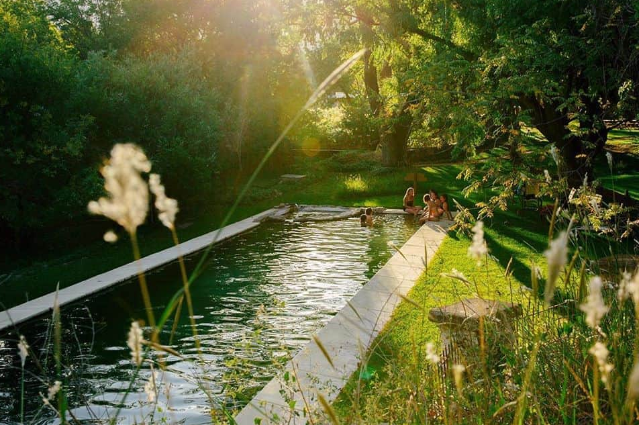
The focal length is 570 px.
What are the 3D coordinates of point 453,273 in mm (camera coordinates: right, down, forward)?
(425, 194, 1801)

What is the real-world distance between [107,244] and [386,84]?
11999mm

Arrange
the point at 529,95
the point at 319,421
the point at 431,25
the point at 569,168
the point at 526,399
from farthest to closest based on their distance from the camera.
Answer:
the point at 431,25 > the point at 569,168 > the point at 529,95 > the point at 319,421 > the point at 526,399

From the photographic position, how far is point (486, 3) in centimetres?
1123

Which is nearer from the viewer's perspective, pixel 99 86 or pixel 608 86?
pixel 608 86

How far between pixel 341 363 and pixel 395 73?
15.0 metres

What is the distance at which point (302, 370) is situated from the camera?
18.3ft

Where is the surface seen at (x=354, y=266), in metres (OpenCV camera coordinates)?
(0.67, 1.04, 11.01)

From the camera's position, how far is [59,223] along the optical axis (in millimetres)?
15650

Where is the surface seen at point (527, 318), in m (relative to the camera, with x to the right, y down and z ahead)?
(1.18, 0.60, 3.21)

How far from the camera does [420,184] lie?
21.5m

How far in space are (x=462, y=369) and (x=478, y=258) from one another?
1.11 feet

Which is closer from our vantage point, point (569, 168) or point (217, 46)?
point (569, 168)

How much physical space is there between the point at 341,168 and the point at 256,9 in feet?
25.7

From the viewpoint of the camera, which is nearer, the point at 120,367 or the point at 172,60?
the point at 120,367

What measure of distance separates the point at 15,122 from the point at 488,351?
1178cm

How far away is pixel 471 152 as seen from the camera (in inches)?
409

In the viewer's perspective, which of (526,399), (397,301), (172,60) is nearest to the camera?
(526,399)

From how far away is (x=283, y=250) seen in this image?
1246 centimetres

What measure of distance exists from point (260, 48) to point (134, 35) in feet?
16.8

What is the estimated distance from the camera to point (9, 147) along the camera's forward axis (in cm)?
1206

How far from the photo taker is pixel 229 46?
2447 centimetres

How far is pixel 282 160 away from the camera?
26.6 metres
